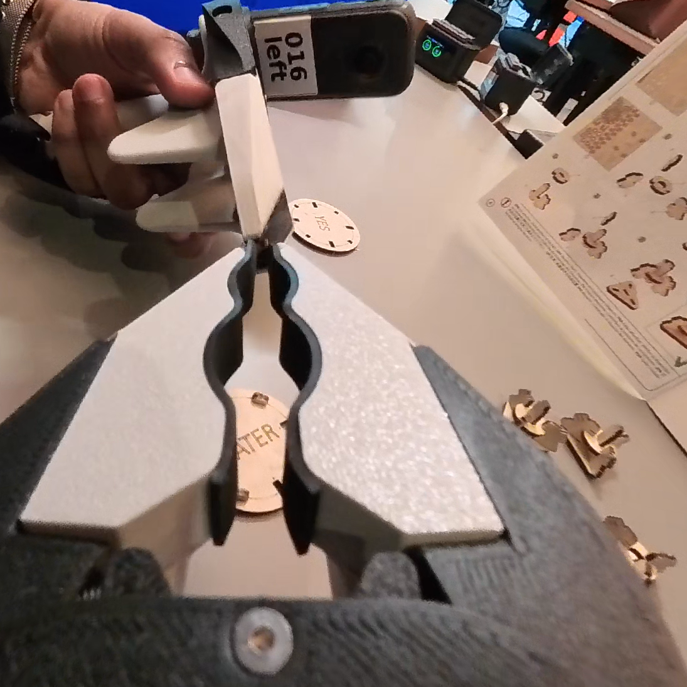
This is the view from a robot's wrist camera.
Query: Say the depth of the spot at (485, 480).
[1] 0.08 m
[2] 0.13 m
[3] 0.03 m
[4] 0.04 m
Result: [1] 0.08 m
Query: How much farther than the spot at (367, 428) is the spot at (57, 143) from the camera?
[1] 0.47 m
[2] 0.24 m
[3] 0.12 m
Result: [3] 0.12 m
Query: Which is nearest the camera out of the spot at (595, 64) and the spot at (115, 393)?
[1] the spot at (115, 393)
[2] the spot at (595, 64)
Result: [1] the spot at (115, 393)
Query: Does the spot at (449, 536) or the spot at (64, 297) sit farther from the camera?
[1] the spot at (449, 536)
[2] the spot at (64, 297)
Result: [2] the spot at (64, 297)
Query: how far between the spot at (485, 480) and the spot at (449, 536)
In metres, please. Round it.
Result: 0.01 m.
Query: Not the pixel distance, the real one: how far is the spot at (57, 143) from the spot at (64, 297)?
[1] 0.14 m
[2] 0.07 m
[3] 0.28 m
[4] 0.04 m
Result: [2] 0.07 m
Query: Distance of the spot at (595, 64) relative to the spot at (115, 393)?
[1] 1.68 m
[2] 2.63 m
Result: [2] 2.63 m
